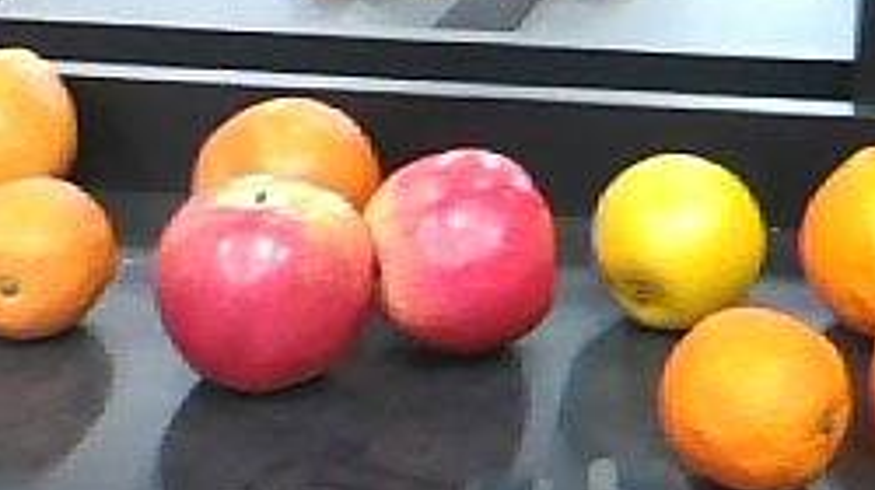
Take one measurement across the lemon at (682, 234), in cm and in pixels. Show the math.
Physical size ≈ 8.1 cm
Edge pixels: (600, 276), (754, 199)
Size in pixels = √((754 − 600)² + (276 − 199)²) = 172 px
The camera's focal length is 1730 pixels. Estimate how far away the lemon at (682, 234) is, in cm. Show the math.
Distance from the camera = focal length × physical size / size in pixels = 1730 × 8.1 / 172 = 81.5 cm
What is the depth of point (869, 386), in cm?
78.0
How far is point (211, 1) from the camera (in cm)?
137.8
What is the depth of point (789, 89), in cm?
104.9
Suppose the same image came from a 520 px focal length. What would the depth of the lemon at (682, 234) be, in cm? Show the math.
Distance from the camera = focal length × physical size / size in pixels = 520 × 8.1 / 172 = 24.5 cm
